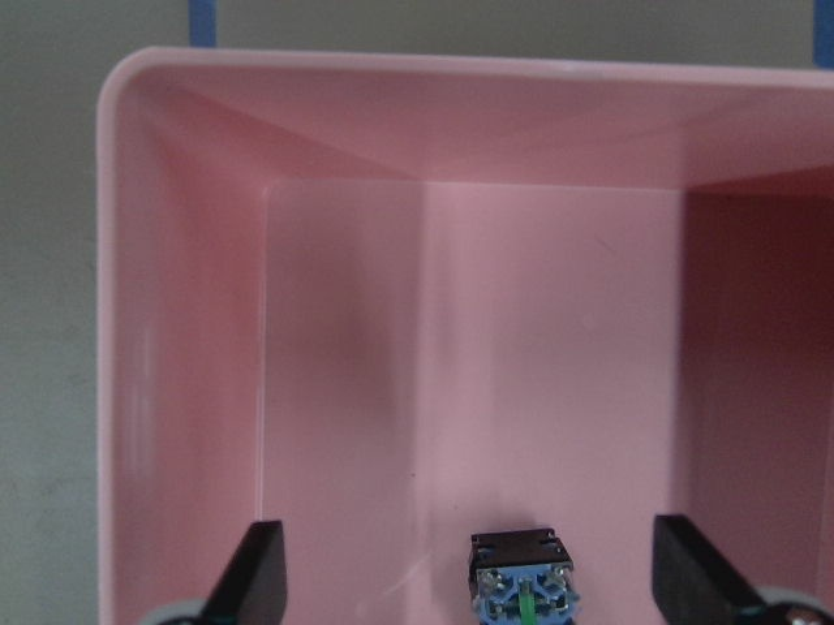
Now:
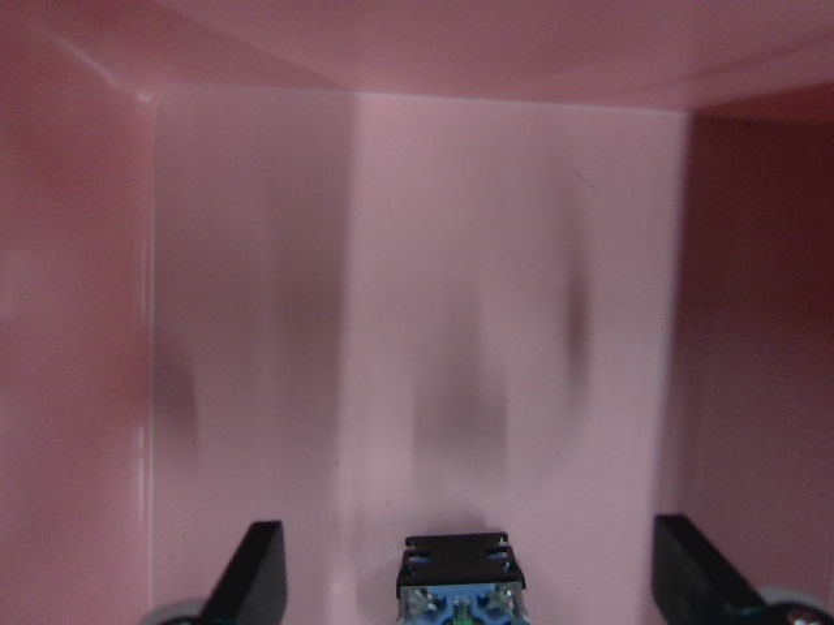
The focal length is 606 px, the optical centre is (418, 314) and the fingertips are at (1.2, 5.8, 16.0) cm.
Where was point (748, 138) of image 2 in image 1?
[730, 208]
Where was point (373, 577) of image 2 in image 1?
[445, 568]
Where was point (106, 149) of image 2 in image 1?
[237, 231]
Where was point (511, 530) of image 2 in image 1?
[556, 526]
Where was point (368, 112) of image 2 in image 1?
[434, 196]
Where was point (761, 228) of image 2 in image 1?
[746, 278]
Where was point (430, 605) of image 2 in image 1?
[499, 584]
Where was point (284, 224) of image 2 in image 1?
[368, 283]
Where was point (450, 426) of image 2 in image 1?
[502, 443]
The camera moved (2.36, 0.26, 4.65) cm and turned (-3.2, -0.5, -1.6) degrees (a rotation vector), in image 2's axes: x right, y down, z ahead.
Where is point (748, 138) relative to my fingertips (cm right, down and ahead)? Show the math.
In image 1: (730, 208)
Lens distortion: small
With the camera's turn undone = (730, 208) rotated by (3.2, 0.5, 1.6) degrees = (744, 181)
Parallax in y = 181 - 138 = 43 px
Pixels from centre = 181 - 314 = -133 px
Depth = (focal length * move down - pixels from centre * move ahead) / parallax = (606 * 0.26 - (-133) * 4.65) / 43 = (157.56 - (-618.45)) / 43 = 776.01 / 43 = 18.0 cm
Right of the camera = (x - centre x) * depth / focal length = (748 - 418) * 18.0 / 606 = 9.8 cm
Down from the camera = (y - centre y) * depth / focal length = (138 - 314) * 18.0 / 606 = -5.2 cm
Offset = (right, down, depth) - fingertips = (9.8, -5.2, 18.0) - (1.2, 5.8, 16.0) = (8.6, -11.0, 2.0) cm
Would the fingertips close on that exact spot? no
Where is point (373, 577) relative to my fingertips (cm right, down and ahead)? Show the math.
In image 1: (445, 568)
Lens distortion: small
With the camera's turn undone = (445, 568) rotated by (3.2, 0.5, 1.6) degrees = (443, 530)
Parallax in x = 443 - 373 = 70 px
Pixels from centre = 443 - 418 = 25 px
Depth = (focal length * move right - pixels from centre * move ahead) / parallax = (606 * 2.36 - 25 * 4.65) / 70 = (1430.16 - 116.25) / 70 = 1313.91 / 70 = 18.8 cm
Right of the camera = (x - centre x) * depth / focal length = (373 - 418) * 18.8 / 606 = -1.4 cm
Down from the camera = (y - centre y) * depth / focal length = (577 - 314) * 18.8 / 606 = 8.2 cm
Offset = (right, down, depth) - fingertips = (-1.4, 8.2, 18.8) - (1.2, 5.8, 16.0) = (-2.6, 2.4, 2.8) cm
Would the fingertips close on that exact spot? no
